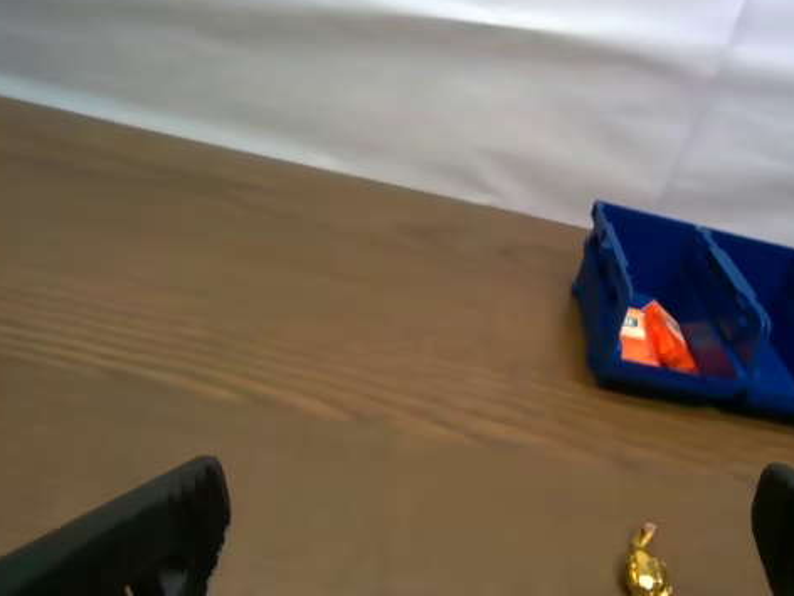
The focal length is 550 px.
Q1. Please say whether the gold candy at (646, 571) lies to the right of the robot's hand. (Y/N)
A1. Y.

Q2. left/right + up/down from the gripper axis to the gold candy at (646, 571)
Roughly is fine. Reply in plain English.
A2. Aligning the claw with the gold candy at (646, 571) in the gripper frame takes 7cm to the right and 16cm down.

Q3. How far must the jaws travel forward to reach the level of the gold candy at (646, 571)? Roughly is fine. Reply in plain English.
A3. The remaining forward travel before the fingers are even with the gold candy at (646, 571) is 11cm.

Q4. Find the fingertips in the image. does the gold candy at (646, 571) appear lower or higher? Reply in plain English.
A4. The gold candy at (646, 571) is lower in the image.

